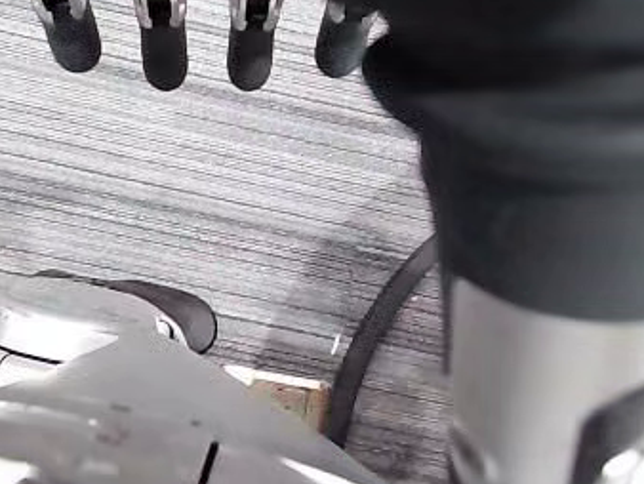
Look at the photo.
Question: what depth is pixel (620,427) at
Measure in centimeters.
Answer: It's roughly 8 cm from the lens.

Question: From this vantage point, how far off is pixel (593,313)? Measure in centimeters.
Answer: It's roughly 7 cm from the lens.

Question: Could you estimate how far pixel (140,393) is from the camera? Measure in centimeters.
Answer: 15 cm.

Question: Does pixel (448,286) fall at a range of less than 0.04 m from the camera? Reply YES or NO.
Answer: NO

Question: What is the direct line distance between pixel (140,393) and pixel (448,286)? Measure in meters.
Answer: 0.10 m or so.

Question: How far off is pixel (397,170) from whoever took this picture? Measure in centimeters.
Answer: Looks like 69 cm.

